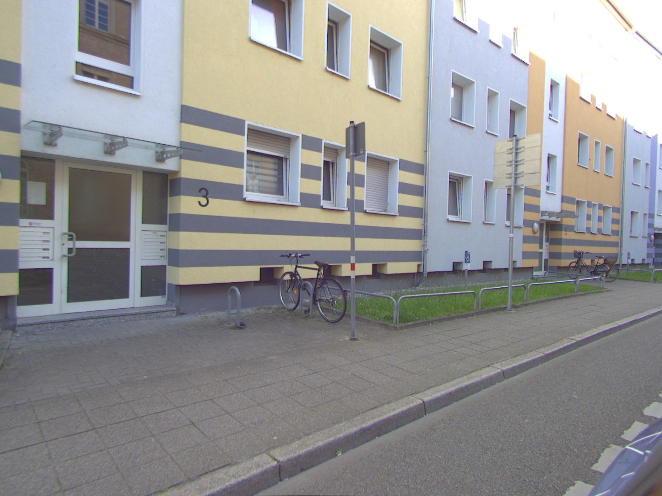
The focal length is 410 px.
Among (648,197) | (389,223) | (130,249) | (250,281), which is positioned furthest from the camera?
(648,197)

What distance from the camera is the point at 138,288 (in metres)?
6.40

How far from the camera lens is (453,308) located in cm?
805

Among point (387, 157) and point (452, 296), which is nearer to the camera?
point (452, 296)

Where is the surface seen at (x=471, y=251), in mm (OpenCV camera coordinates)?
(4217, 112, 12652)

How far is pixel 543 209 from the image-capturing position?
1586 centimetres

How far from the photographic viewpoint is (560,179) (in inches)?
659

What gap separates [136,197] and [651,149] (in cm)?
2775

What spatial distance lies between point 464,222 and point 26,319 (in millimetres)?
10781

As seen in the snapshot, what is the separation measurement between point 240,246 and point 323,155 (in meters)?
2.65

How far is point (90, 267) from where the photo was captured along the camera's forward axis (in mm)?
5916

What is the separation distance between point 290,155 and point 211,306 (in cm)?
326

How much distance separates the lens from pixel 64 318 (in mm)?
5381

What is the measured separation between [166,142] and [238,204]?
154cm

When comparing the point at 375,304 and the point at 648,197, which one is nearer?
the point at 375,304

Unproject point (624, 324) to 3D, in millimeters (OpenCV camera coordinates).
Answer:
(5455, 1370, 8004)

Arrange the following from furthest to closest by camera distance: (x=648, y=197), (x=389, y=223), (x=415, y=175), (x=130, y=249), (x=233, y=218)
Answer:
(x=648, y=197), (x=415, y=175), (x=389, y=223), (x=233, y=218), (x=130, y=249)

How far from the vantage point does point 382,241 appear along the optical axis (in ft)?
32.7

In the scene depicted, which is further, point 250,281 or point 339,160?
point 339,160

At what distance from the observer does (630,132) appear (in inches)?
858

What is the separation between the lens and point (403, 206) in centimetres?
1044

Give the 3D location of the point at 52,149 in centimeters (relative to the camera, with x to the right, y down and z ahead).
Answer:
(-366, -125, 520)

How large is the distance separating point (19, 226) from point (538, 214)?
614 inches
